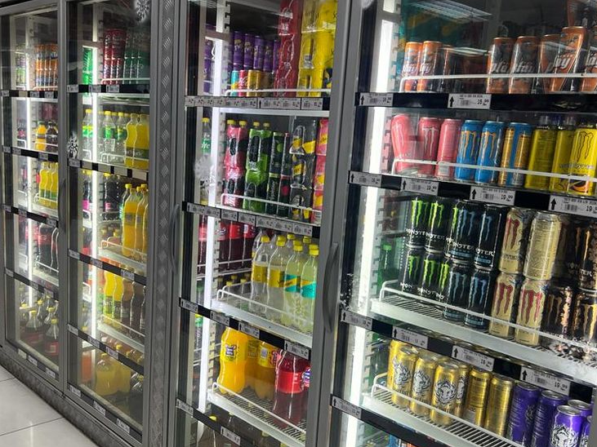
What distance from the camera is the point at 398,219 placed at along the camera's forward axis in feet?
6.98

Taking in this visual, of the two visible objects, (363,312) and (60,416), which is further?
(60,416)

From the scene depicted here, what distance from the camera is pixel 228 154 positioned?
104 inches

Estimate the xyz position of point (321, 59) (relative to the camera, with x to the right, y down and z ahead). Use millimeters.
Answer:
(82, -593, 2254)

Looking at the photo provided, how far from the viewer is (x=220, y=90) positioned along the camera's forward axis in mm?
2647

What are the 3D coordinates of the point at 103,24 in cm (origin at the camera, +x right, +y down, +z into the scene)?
(-105, -107, 332)

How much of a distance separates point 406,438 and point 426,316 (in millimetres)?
377

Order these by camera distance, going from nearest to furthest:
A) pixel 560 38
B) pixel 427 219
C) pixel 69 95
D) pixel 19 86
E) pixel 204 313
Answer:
pixel 560 38
pixel 427 219
pixel 204 313
pixel 69 95
pixel 19 86

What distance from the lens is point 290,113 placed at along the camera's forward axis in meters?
2.37

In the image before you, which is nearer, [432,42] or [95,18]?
[432,42]

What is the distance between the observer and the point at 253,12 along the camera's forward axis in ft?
8.61

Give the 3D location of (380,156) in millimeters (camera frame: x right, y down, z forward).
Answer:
(271, -221, 2047)

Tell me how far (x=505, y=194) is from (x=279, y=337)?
3.39 ft

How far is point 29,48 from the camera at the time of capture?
12.7 feet

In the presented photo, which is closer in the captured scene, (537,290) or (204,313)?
(537,290)

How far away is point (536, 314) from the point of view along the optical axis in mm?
1732

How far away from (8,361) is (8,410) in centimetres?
62

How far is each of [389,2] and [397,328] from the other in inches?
40.1

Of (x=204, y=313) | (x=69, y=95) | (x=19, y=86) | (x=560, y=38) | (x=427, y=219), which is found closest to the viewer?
(x=560, y=38)

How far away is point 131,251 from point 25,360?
1.26 meters

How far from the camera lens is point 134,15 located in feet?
9.95

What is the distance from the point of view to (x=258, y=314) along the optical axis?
2.54 meters

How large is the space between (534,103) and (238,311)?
4.60ft
